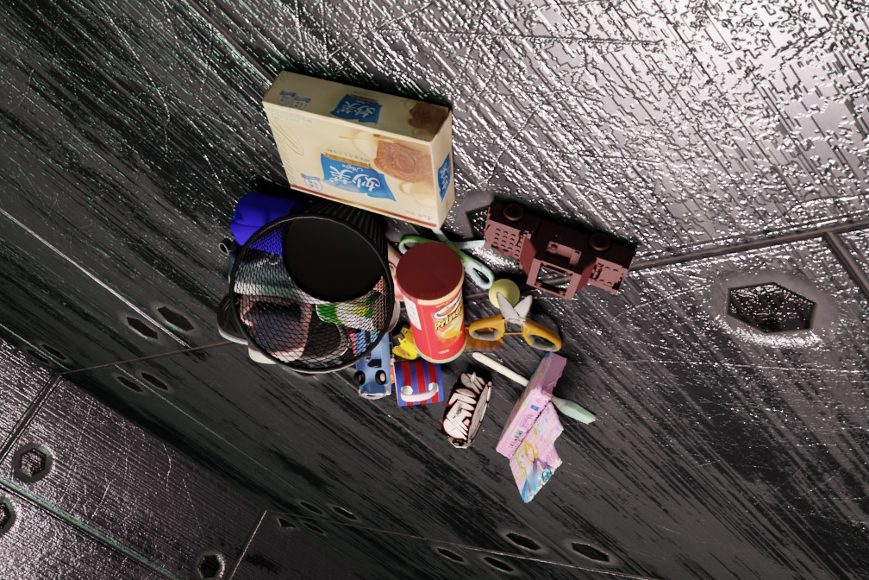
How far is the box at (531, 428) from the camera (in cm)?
119.9
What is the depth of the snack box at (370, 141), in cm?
90.9
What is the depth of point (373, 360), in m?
1.321
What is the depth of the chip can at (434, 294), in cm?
108.6
